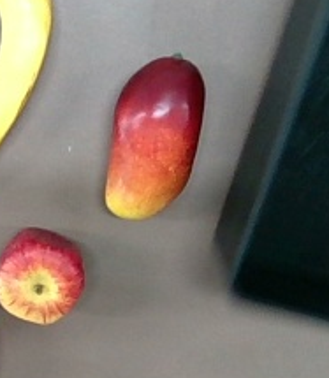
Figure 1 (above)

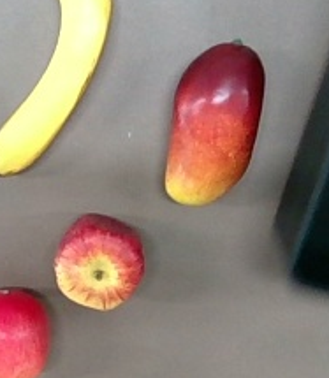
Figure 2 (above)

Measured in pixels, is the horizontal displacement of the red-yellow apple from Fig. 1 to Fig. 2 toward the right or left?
right

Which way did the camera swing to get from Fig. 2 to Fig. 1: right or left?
right

